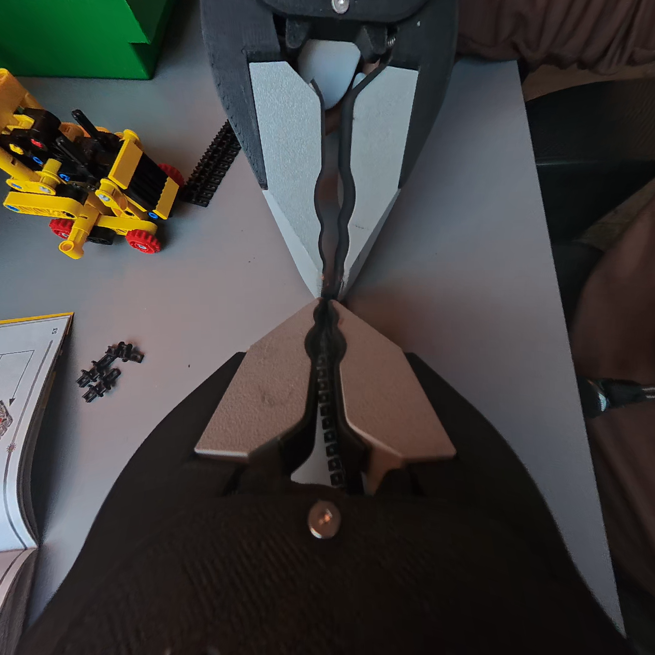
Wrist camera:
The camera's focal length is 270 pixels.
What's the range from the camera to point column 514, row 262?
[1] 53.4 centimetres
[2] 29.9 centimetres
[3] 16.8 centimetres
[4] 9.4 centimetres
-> [3] 16.8 centimetres
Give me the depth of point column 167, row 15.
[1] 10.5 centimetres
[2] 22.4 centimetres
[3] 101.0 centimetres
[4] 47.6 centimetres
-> [2] 22.4 centimetres
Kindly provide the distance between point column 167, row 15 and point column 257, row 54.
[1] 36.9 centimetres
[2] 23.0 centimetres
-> [2] 23.0 centimetres
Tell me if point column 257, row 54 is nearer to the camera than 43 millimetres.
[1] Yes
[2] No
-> [2] No
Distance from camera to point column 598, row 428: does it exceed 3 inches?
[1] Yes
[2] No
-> [1] Yes
